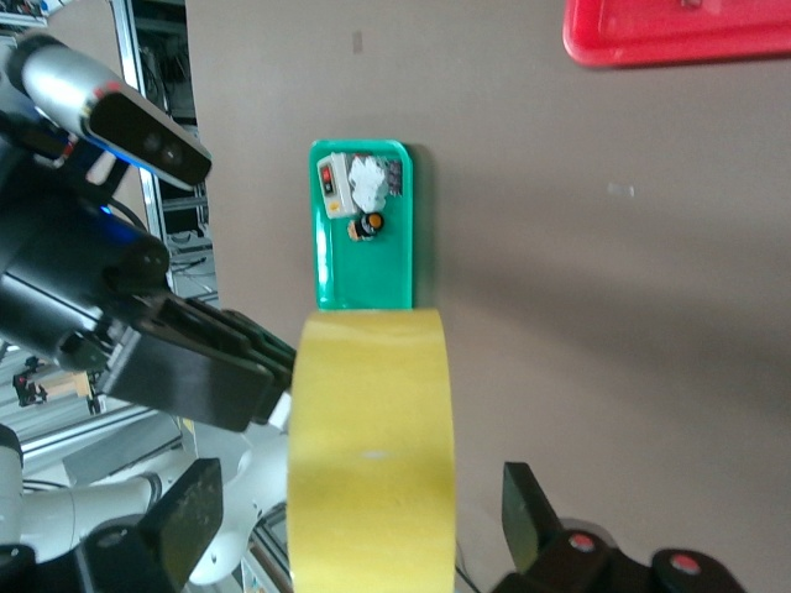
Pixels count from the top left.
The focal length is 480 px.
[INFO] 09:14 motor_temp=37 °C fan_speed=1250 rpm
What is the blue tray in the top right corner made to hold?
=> That tray is red, not blue; its purpose isn't clear.
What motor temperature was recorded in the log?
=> 37 °C
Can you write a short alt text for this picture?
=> A gripper holds a yellow roll over a table with a green tray of small items and part of a red tray.
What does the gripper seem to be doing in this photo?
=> Holding a yellow roll, perhaps moving it
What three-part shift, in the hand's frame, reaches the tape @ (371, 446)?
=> Right 0.1 in, up 0.7 in and back 0.8 in.
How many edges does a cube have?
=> 12 edges
